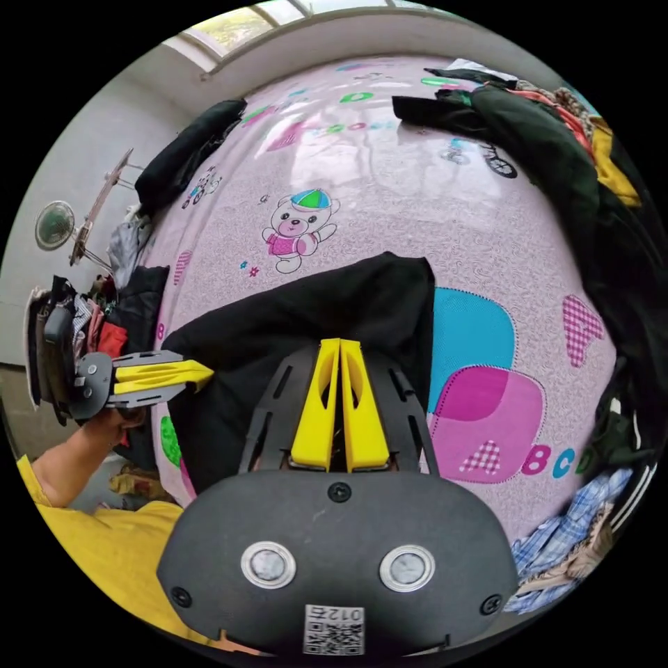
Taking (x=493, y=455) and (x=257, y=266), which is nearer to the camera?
(x=493, y=455)

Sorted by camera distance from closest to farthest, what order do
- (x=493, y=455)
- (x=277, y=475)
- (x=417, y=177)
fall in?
(x=277, y=475) → (x=493, y=455) → (x=417, y=177)

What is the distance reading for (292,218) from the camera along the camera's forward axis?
0.813 feet

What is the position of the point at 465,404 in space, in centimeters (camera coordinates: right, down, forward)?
(12.9, 6.3, 16.1)

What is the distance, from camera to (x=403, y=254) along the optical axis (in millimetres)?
194

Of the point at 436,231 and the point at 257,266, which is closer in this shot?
the point at 436,231

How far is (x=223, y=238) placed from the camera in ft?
0.967

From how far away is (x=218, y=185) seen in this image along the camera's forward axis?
347 mm

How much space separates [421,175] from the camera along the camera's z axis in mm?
194

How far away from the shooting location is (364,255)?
0.684 feet

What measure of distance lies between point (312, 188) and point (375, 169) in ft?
0.323

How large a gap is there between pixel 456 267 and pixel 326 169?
9.91 inches

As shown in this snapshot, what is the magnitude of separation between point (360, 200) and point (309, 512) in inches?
11.55

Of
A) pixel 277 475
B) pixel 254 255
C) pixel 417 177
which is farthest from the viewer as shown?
pixel 254 255

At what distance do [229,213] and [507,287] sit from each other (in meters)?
0.459

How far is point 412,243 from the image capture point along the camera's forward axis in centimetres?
19.2

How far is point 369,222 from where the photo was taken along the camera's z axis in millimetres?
210

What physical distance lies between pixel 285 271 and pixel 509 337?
0.889 feet

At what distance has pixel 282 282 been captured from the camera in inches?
9.41

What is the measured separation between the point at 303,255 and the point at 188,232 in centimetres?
37.8

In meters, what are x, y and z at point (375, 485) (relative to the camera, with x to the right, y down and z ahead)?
(0.011, 0.041, 0.045)

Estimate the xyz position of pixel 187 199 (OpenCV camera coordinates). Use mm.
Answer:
(-472, -450, 415)

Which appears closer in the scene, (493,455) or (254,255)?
(493,455)
